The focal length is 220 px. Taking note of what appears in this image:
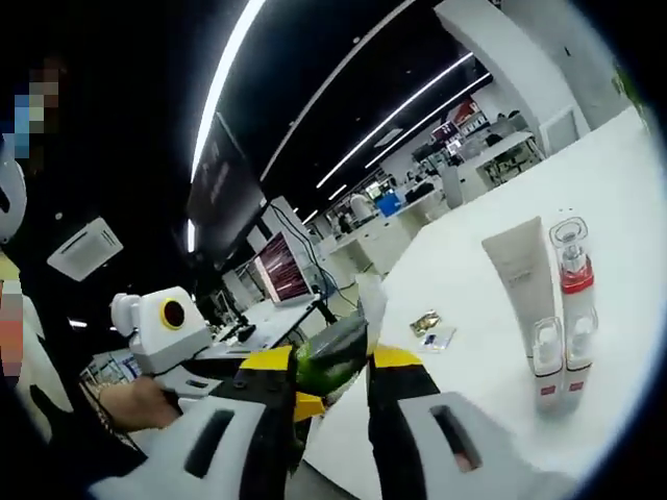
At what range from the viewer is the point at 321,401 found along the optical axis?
99 millimetres

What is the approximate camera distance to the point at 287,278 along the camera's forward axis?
76.6cm

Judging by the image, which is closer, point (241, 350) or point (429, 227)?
point (241, 350)

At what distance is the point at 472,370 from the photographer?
0.229 metres

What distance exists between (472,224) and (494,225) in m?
0.147

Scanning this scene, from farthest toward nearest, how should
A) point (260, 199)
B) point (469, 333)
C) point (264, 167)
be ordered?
point (264, 167)
point (260, 199)
point (469, 333)

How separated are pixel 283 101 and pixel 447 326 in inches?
121.55

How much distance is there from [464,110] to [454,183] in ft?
16.040

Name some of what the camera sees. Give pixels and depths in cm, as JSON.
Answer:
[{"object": "desk", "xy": [469, 281], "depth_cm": 43.1}]

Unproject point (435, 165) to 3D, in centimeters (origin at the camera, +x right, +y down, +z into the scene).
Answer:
(268.8, -220.1, 490.6)

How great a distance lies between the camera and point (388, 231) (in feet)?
9.361

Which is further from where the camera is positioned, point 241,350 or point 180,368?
point 241,350

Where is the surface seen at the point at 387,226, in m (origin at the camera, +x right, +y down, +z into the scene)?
(0.746, -0.318, 2.826)

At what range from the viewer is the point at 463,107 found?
435.2cm

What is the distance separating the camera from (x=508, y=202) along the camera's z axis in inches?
23.53

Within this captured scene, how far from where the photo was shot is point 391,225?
278.8 cm

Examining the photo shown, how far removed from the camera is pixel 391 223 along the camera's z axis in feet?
9.091

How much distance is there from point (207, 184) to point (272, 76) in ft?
7.042
